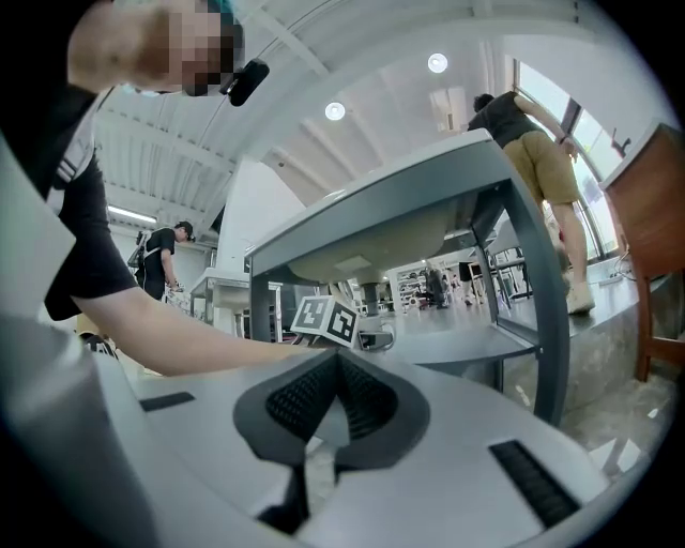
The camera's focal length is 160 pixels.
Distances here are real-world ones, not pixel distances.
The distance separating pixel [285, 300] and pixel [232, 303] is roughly 0.63 m.
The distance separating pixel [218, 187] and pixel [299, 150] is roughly 4.26 m.
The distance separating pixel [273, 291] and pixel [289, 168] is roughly 6.64 m.
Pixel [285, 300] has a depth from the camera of 1.46 m.
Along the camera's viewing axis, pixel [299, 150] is 5.17 m out.
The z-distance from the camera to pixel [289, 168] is 5.82 m.
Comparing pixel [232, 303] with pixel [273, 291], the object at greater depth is pixel [273, 291].
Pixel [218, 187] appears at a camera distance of 2.27 m.
